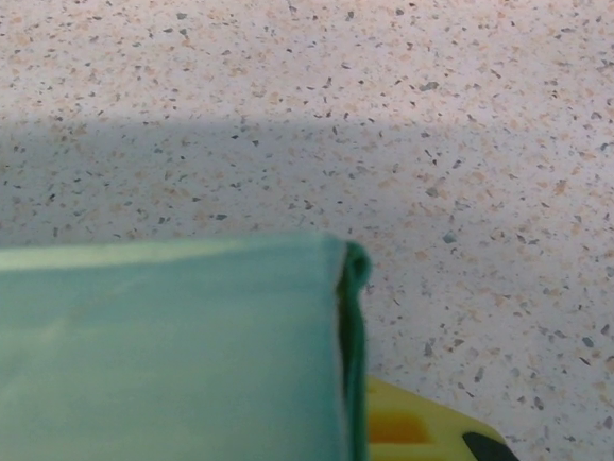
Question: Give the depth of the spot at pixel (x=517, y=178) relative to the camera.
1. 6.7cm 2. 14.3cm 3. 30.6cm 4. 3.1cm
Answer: 2

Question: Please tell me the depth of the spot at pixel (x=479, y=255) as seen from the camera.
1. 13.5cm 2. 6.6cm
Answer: 1

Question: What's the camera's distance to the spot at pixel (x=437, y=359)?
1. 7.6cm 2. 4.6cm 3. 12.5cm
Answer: 3

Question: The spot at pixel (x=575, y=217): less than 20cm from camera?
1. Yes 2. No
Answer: 1

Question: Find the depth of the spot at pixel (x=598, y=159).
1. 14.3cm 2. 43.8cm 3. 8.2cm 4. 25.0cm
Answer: 1

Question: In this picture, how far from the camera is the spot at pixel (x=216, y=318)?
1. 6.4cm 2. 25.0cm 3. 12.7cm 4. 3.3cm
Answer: 3

